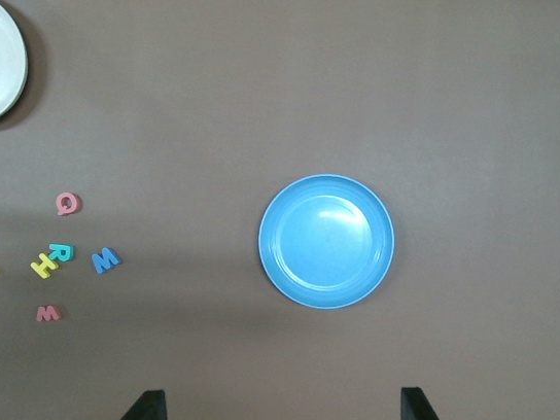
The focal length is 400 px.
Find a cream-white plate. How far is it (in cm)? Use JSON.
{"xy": [3, 56], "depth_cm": 59.6}
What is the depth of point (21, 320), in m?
0.637
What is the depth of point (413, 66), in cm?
58.0
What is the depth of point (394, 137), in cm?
59.0
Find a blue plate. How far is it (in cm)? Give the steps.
Position in the image: (325, 234)
Edge pixels: (258, 241), (393, 241)
Apparent size = 393 - 258 = 135 px
True size ~ 19.8 cm
Depth = focal length * true size / apparent size = 400 * 19.8 / 135 = 58.7 cm
